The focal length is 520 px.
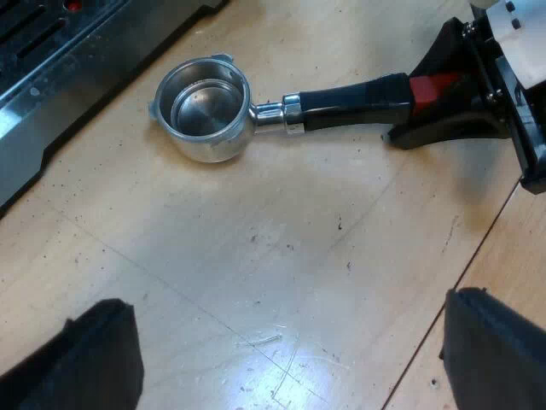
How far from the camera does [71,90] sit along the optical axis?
0.989ft

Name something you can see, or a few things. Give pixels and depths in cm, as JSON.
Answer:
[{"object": "table", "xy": [282, 256], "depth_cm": 32.5}, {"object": "holder", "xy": [205, 107], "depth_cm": 33.4}, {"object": "espresso machine", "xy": [51, 77], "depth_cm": 29.3}, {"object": "counter", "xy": [324, 256], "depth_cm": 32.9}]

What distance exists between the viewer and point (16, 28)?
301 mm

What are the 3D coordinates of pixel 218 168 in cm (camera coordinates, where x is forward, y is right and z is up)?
(34.3, -4.1, 3.3)

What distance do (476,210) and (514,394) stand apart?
0.285 m

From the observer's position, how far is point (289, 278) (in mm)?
320

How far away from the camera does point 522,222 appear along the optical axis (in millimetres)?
358

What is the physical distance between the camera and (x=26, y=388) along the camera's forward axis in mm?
80

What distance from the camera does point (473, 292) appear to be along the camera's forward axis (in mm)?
111

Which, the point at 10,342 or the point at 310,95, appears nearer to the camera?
the point at 10,342

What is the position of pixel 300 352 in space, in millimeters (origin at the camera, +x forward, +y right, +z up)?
(303, 12, -78)

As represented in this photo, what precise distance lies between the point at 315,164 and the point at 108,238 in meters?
0.143

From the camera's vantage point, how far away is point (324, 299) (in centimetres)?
31.8

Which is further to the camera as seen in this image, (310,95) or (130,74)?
(130,74)

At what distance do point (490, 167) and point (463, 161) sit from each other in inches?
0.77

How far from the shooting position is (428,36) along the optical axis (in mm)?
415

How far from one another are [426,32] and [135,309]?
0.307m

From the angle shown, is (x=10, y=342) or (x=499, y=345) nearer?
(x=499, y=345)
